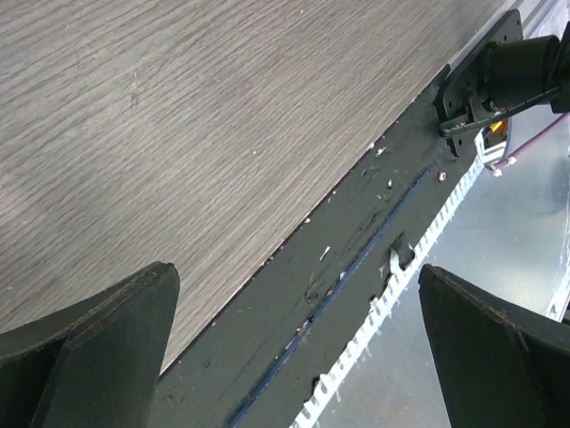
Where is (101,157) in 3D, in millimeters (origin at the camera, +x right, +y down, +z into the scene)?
(-80, -24, 187)

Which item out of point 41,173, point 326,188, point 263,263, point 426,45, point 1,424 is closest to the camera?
point 1,424

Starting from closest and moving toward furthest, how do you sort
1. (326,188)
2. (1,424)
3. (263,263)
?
(1,424), (263,263), (326,188)

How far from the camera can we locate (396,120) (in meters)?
0.334

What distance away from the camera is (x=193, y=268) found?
0.223 metres

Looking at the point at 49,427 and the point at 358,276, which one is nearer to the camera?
the point at 49,427

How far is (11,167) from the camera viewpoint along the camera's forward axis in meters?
0.166

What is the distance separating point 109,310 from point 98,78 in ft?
0.405

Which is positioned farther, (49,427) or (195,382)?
(195,382)

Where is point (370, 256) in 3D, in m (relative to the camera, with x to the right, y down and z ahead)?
(0.067, 0.033, 0.324)

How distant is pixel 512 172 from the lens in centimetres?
51.0

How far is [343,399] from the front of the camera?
0.318 metres

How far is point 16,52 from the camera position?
16.3 cm

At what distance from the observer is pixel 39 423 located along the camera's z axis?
73 millimetres

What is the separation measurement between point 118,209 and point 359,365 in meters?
0.226

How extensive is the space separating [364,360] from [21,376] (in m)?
0.298

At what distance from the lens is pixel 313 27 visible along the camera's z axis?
26.4 cm

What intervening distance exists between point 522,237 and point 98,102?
55.7 centimetres

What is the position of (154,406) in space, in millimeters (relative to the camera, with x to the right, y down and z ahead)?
(-66, 98, 215)

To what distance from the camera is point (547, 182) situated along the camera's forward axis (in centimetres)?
60.6

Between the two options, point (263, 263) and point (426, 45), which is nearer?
point (263, 263)

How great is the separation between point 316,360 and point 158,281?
191 mm

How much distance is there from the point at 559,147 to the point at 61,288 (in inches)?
27.85
